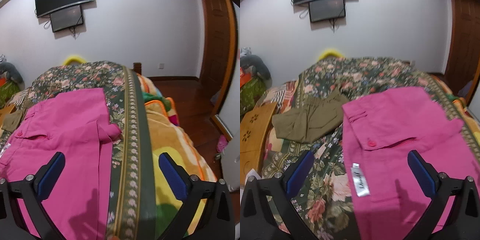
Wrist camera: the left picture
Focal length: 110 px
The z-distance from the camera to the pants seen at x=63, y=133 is 25.3 cm.
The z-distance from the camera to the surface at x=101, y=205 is 14.4 cm.
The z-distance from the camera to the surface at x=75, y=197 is 15.1 cm.
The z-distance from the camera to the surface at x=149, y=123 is 30.8 cm.
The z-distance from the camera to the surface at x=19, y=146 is 22.1 cm.
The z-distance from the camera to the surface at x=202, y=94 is 147.9 cm.
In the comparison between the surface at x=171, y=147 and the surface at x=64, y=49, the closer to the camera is the surface at x=171, y=147.
